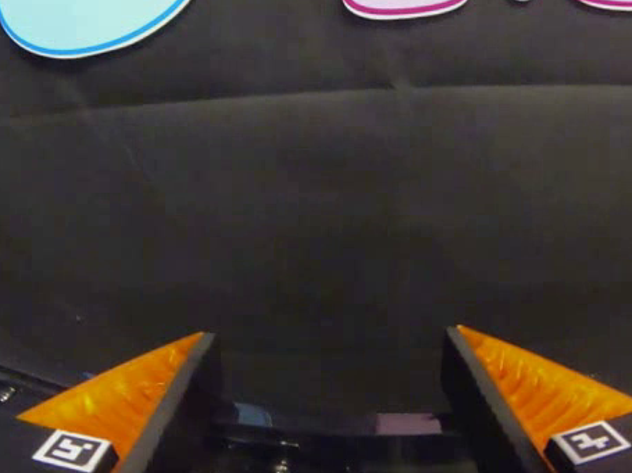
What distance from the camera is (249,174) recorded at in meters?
0.441

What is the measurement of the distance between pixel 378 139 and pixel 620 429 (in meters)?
0.366

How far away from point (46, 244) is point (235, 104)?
355mm

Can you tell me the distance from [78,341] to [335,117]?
0.570 m

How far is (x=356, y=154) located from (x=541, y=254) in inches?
9.32

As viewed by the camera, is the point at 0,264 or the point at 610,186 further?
the point at 0,264

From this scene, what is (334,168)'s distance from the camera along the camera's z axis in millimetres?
427

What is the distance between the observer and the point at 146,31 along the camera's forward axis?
37.1 cm

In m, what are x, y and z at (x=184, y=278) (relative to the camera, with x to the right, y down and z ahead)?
(-0.156, 0.061, 0.528)

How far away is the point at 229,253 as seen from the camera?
498mm

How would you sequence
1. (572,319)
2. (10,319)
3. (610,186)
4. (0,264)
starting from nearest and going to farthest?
(610,186), (572,319), (0,264), (10,319)

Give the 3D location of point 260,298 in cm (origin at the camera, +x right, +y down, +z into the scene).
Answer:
(-6.5, 8.5, 52.9)

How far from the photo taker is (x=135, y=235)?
50.3 cm

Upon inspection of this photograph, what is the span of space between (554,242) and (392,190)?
191 millimetres

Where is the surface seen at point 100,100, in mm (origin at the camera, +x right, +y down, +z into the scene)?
(-227, -152, 416)

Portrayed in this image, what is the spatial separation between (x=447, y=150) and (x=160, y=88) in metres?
0.285

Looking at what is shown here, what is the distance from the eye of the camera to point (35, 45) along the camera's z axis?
38.7 cm

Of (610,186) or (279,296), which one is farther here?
(279,296)

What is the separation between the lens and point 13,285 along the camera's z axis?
23.53 inches

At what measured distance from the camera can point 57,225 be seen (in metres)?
0.515

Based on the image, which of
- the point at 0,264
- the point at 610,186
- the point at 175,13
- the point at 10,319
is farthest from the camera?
the point at 10,319

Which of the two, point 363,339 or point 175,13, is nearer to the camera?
point 175,13

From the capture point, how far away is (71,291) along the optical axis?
1.898 feet
